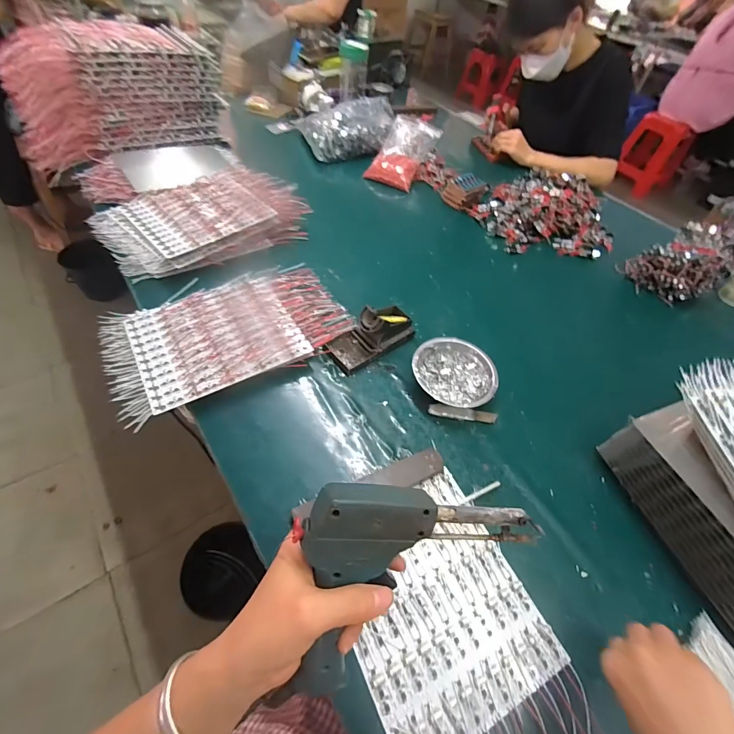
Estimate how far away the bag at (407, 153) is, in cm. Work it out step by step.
Opposite edges: (422, 119), (384, 185)
Real size ≈ 20.4 cm
Size in the image = √((422 - 384)² + (185 - 119)²) = 76 px
Focal length ≈ 360 px
Depth = focal length · real size / size in the image = 360 · 20.4 / 76 = 96.6 cm
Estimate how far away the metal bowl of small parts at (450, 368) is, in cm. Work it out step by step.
Opposite edges: (412, 373), (497, 373)
Real size ≈ 13.5 cm
Size in the image = 497 - 412 = 85 px
Depth = focal length · real size / size in the image = 360 · 13.5 / 85 = 57.2 cm
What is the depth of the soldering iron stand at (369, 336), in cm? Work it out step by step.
Opposite edges: (331, 358), (405, 313)
Real size ≈ 14.3 cm
Size in the image = √((405 - 331)² + (358 - 313)²) = 87 px
Depth = focal length · real size / size in the image = 360 · 14.3 / 87 = 59.2 cm
